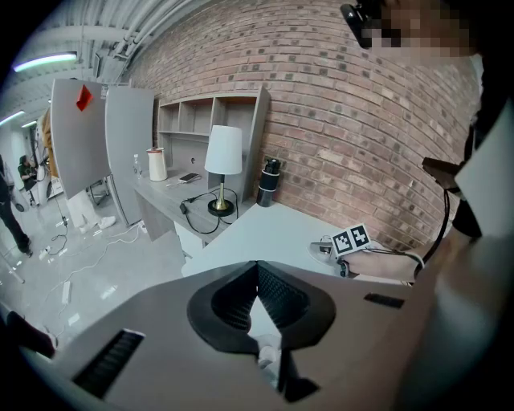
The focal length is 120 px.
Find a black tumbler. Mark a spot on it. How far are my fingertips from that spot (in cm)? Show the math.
Where the fingertips would meet: at (263, 258), depth ≈ 11.0 cm
Black tumbler: at (270, 176), depth ≈ 57.0 cm
Forward = object depth - fingertip depth = 57.0 - 11.0 = 46.0 cm
Right of the fingertips ≈ 6.4 cm
Down from the fingertips ≈ -18.3 cm
Total distance = √(forward² + right² + down²) = √(46.0² + 6.4² + (-18.3)²) = 49.9 cm
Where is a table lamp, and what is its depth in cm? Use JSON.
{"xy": [223, 160], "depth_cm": 42.5}
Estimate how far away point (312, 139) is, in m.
0.526
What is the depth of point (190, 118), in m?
0.703
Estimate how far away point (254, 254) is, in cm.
38.7
